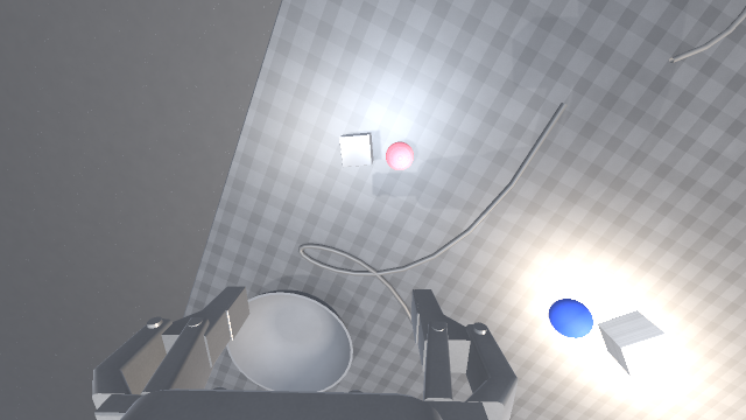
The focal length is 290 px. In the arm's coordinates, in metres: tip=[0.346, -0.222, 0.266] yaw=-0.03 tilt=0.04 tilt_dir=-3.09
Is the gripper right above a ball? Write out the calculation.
Ball: at (399, 155)
Spot straight below the gripper: (365, 190)
Error right in the image: about 0.036 m
Error up in the image: about 0.042 m
Image right, in the arm's axes = (cos(yaw), sin(yaw)) = (cos(-0.03), sin(-0.03)) = (1.000, -0.030)
Image up, in the arm's axes = (-sin(yaw), cos(yaw)) = (0.030, 1.000)
Move = error right * image right + error up * image up = 0.036 * (1.000, -0.030) + 0.042 * (0.030, 1.000) = (0.037, 0.041) m
Goal = tip + move = (0.346, -0.222) + (0.037, 0.041) = (0.383, -0.181) m
Distance to move = sqrt(0.037^2 + 0.041^2) = 0.055 m
Lined up (within 0.02 m)? 0.055 >= 0.02, so no
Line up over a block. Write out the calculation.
Block: at (357, 149)
Spot straight below the gripper: (365, 190)
Error right in the image: about -0.005 m
Error up in the image: about 0.048 m
Image right, in the arm's axes = (cos(yaw), sin(yaw)) = (cos(-0.03), sin(-0.03)) = (1.000, -0.030)
Image up, in the arm's axes = (-sin(yaw), cos(yaw)) = (0.030, 1.000)
Move = error right * image right + error up * image up = -0.005 * (1.000, -0.030) + 0.048 * (0.030, 1.000) = (-0.004, 0.048) m
Goal = tip + move = (0.346, -0.222) + (-0.004, 0.048) = (0.342, -0.174) m
Distance to move = sqrt((-0.004)^2 + 0.048^2) = 0.048 m
Lined up already (within 0.02 m)? 0.048 >= 0.02, so no
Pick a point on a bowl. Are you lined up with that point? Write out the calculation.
Bowl: at (291, 343)
Spot straight below the gripper: (365, 190)
Error right in the image: about -0.100 m
Error up in the image: about -0.216 m
Image right, in the arm's axes = (cos(yaw), sin(yaw)) = (cos(-0.03), sin(-0.03)) = (1.000, -0.030)
Image up, in the arm's axes = (-sin(yaw), cos(yaw)) = (0.030, 1.000)
Move = error right * image right + error up * image up = -0.100 * (1.000, -0.030) + (-0.216) * (0.030, 1.000) = (-0.106, -0.213) m
Goal = tip + move = (0.346, -0.222) + (-0.106, -0.213) = (0.240, -0.435) m
Distance to move = sqrt((-0.106)^2 + (-0.213)^2) = 0.238 m
Lined up (within 0.02 m)? 0.238 >= 0.02, so no
